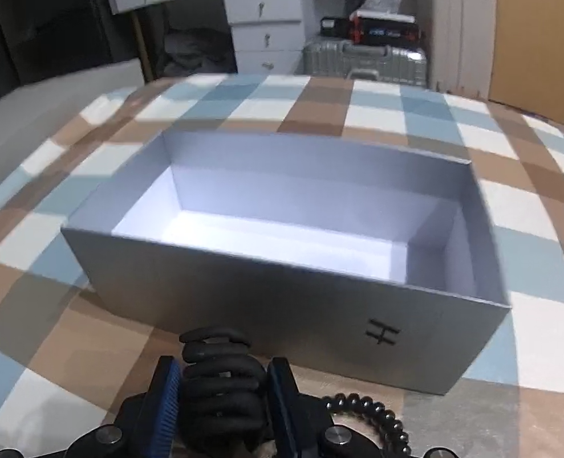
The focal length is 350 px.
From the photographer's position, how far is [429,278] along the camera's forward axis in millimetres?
187

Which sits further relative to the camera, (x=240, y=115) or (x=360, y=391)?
(x=240, y=115)

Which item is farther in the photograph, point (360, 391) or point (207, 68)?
point (207, 68)

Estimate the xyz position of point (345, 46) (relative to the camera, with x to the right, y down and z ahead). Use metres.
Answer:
(0.259, -0.683, 1.181)

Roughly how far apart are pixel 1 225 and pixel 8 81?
255.9 cm

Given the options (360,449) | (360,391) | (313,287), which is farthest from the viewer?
(360,391)

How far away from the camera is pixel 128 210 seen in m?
0.184

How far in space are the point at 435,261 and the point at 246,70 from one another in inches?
63.48

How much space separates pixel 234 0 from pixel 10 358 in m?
1.623

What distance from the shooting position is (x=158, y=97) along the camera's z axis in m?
0.453

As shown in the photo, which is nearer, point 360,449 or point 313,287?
point 360,449

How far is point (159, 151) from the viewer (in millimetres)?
206

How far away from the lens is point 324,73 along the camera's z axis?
1.268m

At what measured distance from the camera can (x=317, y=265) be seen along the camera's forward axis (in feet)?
0.653

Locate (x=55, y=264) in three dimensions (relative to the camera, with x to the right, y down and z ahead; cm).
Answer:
(-15.9, 2.2, 21.1)

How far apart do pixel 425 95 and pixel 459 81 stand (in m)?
1.131

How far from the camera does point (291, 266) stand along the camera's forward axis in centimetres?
11.2

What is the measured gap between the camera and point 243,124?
36.1 cm

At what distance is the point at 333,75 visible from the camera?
1.259m

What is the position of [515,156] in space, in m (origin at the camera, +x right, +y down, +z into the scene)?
(0.251, -0.085, 0.311)

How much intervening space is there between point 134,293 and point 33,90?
660 millimetres

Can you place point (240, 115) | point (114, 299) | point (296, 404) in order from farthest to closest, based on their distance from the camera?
point (240, 115), point (114, 299), point (296, 404)

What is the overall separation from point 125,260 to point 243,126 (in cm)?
25.5
